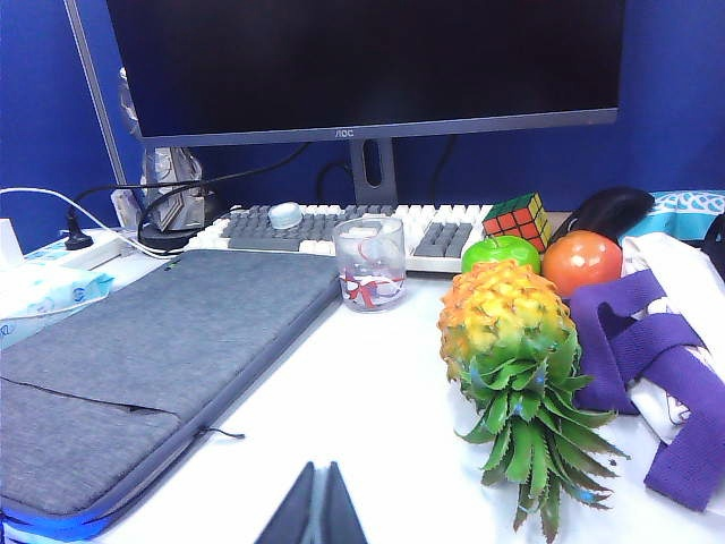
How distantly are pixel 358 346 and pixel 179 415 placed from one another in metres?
0.181

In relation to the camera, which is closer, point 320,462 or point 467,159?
point 320,462

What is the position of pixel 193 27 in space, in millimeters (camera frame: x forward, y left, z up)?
(653, 222, 306)

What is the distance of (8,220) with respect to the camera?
72.6 cm

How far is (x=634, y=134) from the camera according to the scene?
0.662 metres

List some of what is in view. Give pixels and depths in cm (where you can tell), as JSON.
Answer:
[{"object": "glass cup", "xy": [369, 263]}, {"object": "pineapple", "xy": [501, 319], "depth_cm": 33.8}]

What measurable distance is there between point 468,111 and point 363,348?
0.983ft

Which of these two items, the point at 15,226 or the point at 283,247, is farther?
the point at 15,226

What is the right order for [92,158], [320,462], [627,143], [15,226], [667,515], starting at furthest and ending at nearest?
[92,158] > [15,226] > [627,143] > [320,462] > [667,515]

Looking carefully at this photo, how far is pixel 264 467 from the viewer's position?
0.370m

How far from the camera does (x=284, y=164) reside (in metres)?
0.840

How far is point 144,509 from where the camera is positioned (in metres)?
0.345

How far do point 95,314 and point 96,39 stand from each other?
0.565 meters

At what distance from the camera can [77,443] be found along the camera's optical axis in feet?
1.232

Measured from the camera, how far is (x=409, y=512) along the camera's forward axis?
0.322 meters

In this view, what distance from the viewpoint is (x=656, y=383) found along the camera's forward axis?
35.7 cm

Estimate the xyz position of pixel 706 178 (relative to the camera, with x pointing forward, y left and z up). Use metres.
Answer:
(0.657, -0.428, 0.117)

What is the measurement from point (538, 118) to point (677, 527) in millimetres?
423
